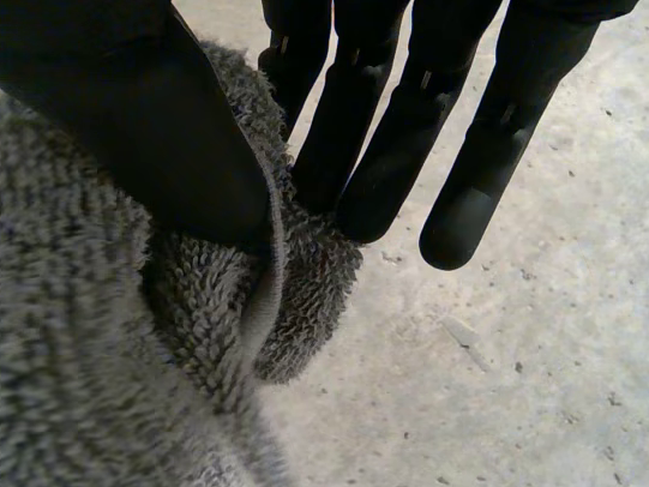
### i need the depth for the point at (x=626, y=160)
Close to 0.651 m.

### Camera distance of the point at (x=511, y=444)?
The point at (x=511, y=444) sits about 0.510 m away.

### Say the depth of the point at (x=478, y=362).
Estimated at 0.540 m.

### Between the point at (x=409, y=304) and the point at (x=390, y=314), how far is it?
About 0.027 m.

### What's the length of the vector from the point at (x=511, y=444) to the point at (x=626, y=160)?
It comes to 0.412 m.

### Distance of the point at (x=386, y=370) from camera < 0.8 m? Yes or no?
Yes

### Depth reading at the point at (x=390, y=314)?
Close to 0.555 m.

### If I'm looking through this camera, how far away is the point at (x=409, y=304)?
Its depth is about 0.561 m.

